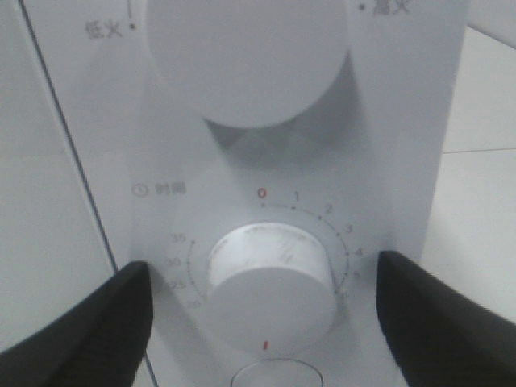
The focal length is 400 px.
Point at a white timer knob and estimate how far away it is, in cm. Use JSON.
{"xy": [270, 291], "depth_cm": 10.6}
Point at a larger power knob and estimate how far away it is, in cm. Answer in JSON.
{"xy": [246, 56], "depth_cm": 7.4}
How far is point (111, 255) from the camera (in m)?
0.116
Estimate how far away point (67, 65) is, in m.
0.089
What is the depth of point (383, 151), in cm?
10.4
